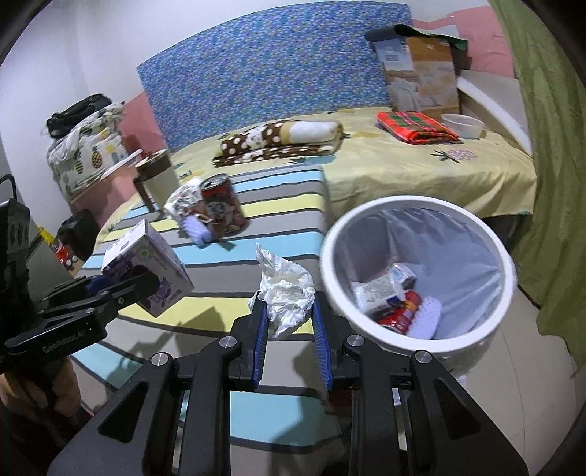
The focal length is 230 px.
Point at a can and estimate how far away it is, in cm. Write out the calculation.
Location: (220, 199)
Opposite edges: (208, 211), (238, 198)
Size in the image = √((238 - 208)² + (211 - 198)²) = 33 px
Physical size ≈ 4.8 cm
Distance from the camera = focal length · physical size / size in the image = 230 · 4.8 / 33 = 33.5 cm
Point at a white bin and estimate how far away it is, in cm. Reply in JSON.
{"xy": [462, 266], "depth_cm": 25.1}
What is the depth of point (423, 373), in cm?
5.5
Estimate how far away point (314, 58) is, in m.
1.047
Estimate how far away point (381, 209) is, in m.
0.313
